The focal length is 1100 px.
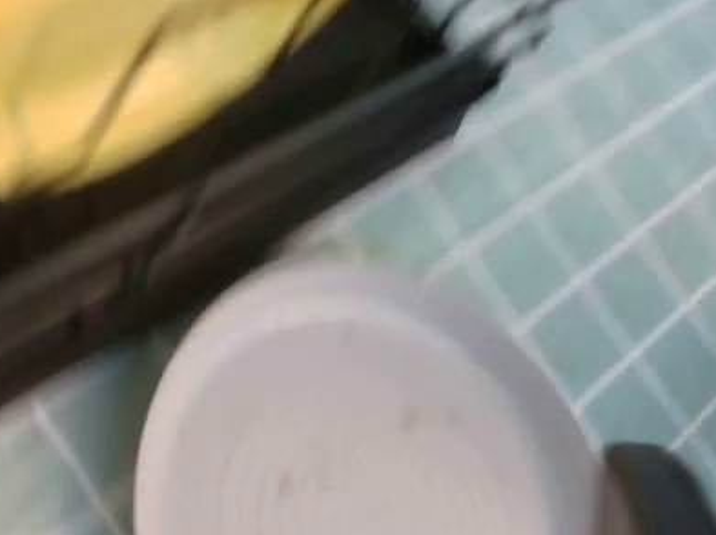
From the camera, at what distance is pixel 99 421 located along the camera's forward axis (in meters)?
0.352

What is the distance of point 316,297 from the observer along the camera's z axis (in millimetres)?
399

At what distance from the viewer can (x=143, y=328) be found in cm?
37.1

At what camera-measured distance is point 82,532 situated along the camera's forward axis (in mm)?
336

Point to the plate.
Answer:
(341, 486)

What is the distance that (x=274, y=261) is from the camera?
0.414 metres

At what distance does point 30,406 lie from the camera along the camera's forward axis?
34.0 cm

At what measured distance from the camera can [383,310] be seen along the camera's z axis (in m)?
0.417

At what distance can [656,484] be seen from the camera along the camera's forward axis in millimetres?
103

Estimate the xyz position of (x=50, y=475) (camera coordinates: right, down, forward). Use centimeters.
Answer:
(-9.4, 6.4, 33.6)
